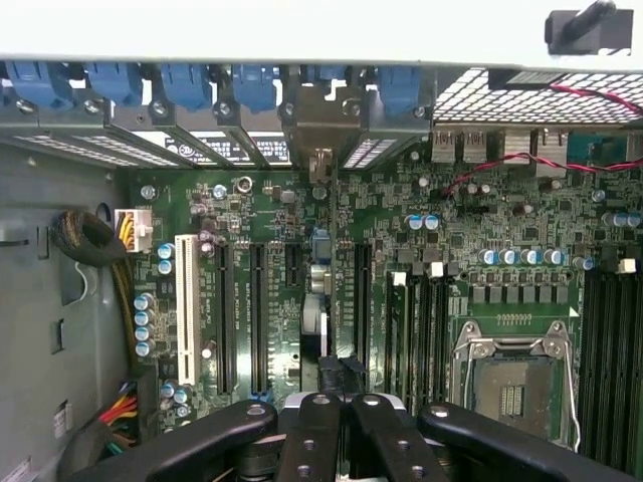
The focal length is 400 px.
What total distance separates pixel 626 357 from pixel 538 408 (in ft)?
0.21

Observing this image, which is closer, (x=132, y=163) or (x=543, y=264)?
(x=132, y=163)

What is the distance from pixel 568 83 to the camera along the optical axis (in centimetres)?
12.2

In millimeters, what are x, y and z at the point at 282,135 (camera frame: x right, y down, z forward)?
(-14, -40, 141)

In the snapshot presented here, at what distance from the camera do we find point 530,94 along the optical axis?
0.503 ft

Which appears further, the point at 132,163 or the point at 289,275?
the point at 289,275

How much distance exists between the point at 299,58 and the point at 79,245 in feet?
0.45

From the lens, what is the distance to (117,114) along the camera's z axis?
0.12 meters

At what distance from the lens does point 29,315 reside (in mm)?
158

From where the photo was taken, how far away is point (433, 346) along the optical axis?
241 millimetres

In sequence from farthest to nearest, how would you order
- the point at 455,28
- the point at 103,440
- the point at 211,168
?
the point at 211,168 → the point at 103,440 → the point at 455,28

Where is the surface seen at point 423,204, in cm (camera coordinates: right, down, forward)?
(6.1, -2.5, 23.6)

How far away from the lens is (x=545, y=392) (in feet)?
0.81

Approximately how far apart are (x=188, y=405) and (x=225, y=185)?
134 millimetres

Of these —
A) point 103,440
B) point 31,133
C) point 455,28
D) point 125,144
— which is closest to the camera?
point 455,28

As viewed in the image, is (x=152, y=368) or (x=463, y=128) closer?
(x=463, y=128)

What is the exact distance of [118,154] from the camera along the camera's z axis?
0.17 meters

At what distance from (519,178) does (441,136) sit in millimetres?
61

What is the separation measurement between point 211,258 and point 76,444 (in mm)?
110

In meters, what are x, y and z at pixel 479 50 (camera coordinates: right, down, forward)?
(0.034, -0.042, 0.084)

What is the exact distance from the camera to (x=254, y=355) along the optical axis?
237mm

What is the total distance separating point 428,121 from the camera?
0.13 meters

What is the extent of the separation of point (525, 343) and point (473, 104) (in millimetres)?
155
